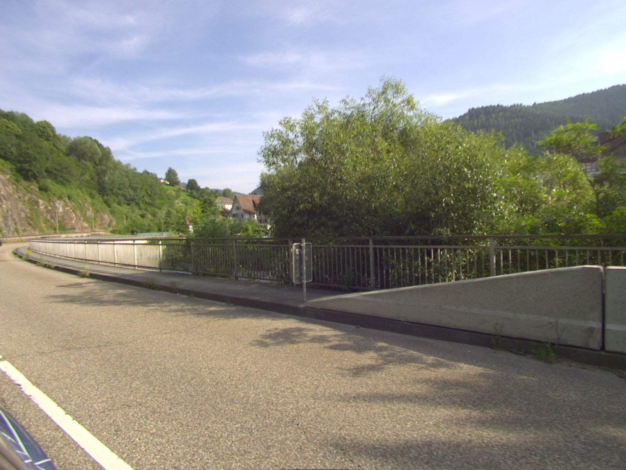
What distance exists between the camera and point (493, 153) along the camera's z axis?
7.50 meters

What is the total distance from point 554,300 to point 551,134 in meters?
2.49

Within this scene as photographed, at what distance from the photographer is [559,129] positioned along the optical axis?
529cm

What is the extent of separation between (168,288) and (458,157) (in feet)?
26.5

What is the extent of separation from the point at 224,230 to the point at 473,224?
779 centimetres

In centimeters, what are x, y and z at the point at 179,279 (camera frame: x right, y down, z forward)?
(-431, 139, 1271)

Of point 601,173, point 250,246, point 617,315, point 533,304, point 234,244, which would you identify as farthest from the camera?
point 234,244

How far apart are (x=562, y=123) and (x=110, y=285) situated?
527 inches

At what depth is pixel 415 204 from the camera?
790cm

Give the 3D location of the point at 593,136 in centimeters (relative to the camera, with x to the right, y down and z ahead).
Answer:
(368, -125, 504)

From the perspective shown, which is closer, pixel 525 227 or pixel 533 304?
pixel 533 304

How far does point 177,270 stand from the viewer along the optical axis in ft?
44.9

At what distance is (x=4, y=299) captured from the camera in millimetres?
10342

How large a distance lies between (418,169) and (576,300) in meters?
4.82

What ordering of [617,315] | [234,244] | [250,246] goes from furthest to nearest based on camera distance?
1. [234,244]
2. [250,246]
3. [617,315]

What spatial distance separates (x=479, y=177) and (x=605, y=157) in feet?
7.79

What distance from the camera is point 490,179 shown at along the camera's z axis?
24.6 feet

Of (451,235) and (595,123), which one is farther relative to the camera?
(451,235)

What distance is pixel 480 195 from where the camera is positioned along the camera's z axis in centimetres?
712

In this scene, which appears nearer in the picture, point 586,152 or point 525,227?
point 586,152

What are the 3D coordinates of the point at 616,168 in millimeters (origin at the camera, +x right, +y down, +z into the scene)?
(4292, -920, 5437)

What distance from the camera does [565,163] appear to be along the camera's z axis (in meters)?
9.55

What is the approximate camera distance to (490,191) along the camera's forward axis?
7381 mm
